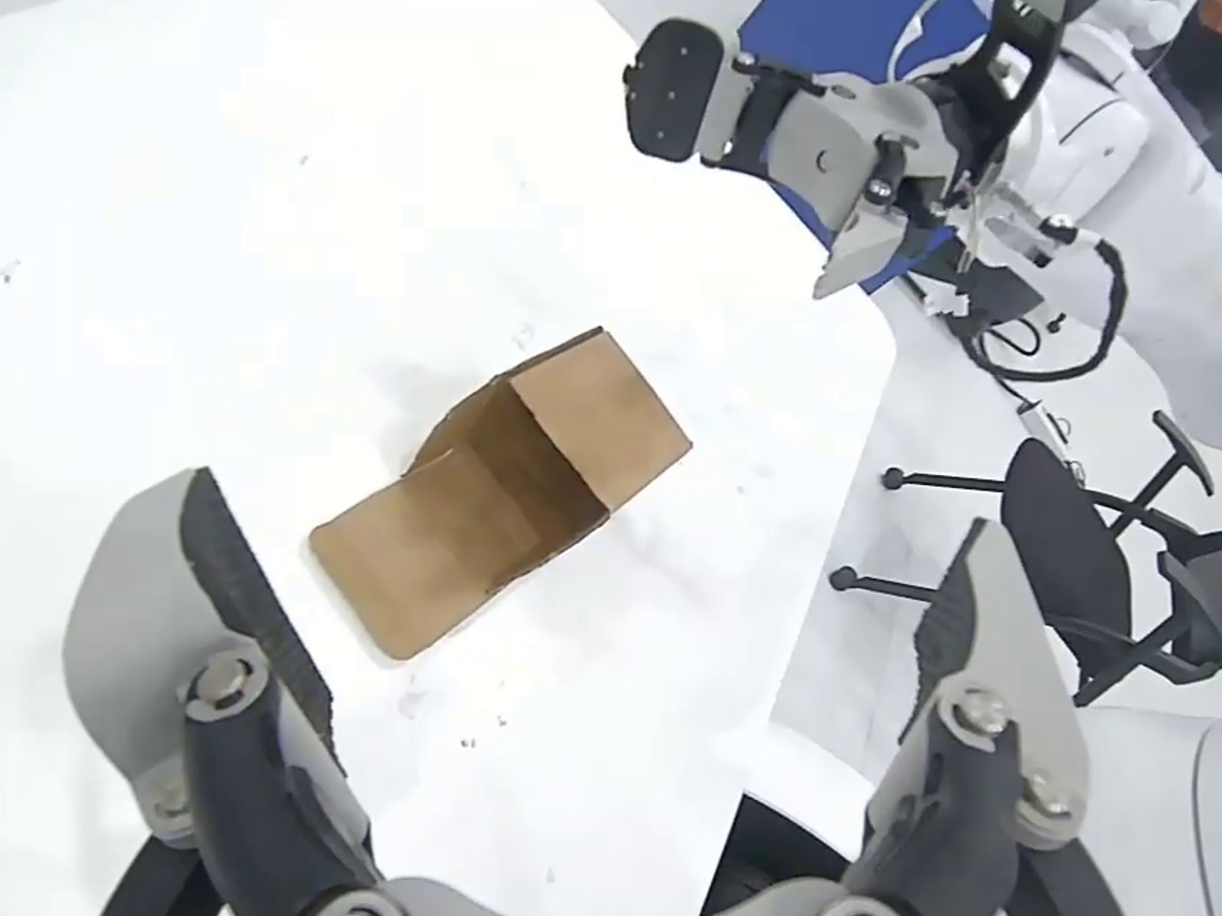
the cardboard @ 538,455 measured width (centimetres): 9.5
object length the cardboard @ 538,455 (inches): 7.3
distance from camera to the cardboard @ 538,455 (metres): 0.344
